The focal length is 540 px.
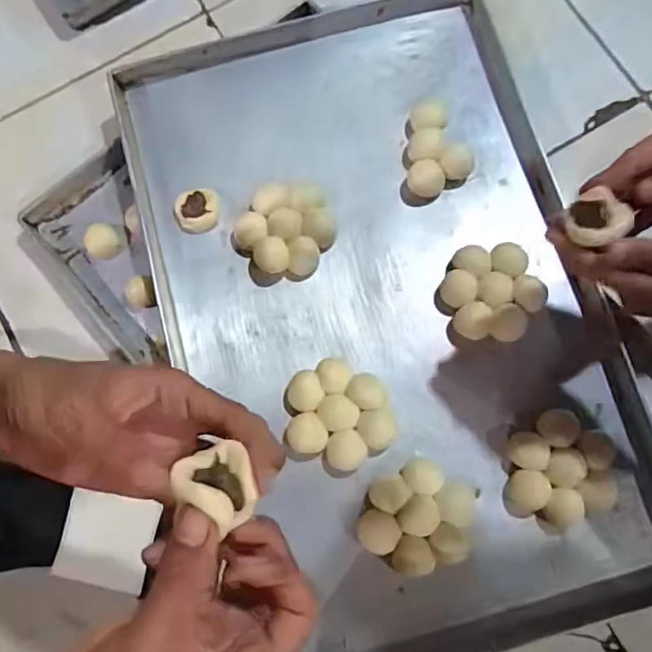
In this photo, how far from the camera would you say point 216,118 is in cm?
65.8

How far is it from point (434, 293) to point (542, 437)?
188 mm

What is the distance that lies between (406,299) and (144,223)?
0.315 metres

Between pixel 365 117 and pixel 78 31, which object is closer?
pixel 365 117

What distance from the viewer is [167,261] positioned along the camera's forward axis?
0.614 meters

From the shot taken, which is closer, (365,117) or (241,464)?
(241,464)

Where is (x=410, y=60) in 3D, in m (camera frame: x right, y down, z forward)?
(0.102, -0.315, 0.664)

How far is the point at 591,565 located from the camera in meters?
0.504

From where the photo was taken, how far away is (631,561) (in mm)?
502

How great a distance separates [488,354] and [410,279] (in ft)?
0.384

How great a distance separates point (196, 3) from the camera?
72.7 centimetres

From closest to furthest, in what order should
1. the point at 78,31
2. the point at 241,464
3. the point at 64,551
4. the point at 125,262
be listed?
the point at 241,464 < the point at 64,551 < the point at 125,262 < the point at 78,31

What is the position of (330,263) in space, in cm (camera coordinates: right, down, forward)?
(0.6, -6.8, 60.3)

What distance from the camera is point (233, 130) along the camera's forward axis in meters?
0.655

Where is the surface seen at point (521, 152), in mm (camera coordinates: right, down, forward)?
(230, -201, 641)

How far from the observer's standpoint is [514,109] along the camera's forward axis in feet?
2.123

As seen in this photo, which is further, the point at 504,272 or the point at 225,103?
the point at 225,103

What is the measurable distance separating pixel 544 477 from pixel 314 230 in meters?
0.351

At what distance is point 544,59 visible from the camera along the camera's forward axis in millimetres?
724

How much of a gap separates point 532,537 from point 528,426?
11.1cm

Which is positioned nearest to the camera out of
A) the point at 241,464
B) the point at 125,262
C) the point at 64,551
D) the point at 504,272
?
the point at 241,464

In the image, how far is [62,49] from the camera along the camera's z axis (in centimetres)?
73.5

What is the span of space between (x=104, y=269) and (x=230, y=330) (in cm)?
17.4
